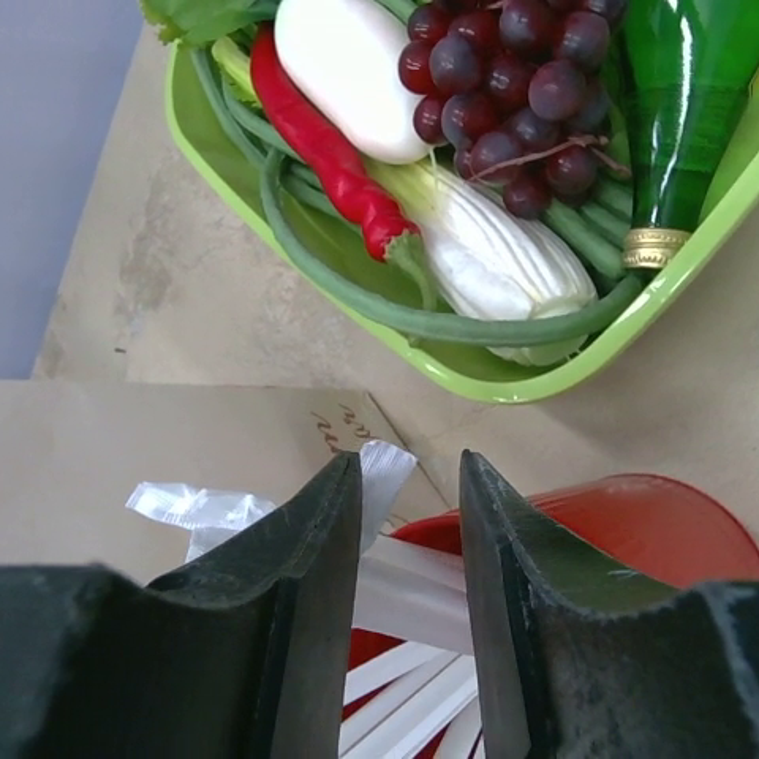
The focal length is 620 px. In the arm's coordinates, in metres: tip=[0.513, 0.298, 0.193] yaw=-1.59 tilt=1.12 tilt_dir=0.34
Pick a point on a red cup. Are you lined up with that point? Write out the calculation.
Red cup: pixel (652, 522)
Going straight down, the gripper lands at: (408, 463)
Gap right in the picture ≈ 0.028 m
Gap up in the picture ≈ -0.019 m
Picture right, in the arm's axes = (cos(yaw), sin(yaw)) = (cos(-1.59), sin(-1.59)) = (-0.019, -1.000)
Picture up, in the arm's axes = (-sin(yaw), cos(yaw)) = (1.000, -0.019)
Move = gap right × picture right + gap up × picture up = 0.028 × (-0.019, -1.000) + (-0.019) × (1.000, -0.019) = (-0.020, -0.028) m
Target = tip + move = (0.513, 0.298) + (-0.020, -0.028) = (0.493, 0.270) m
Distance to move = √((-0.020)² + (-0.028)²) = 0.034 m
Lined up (within 0.02 m)? 0.034 ≥ 0.02, so no
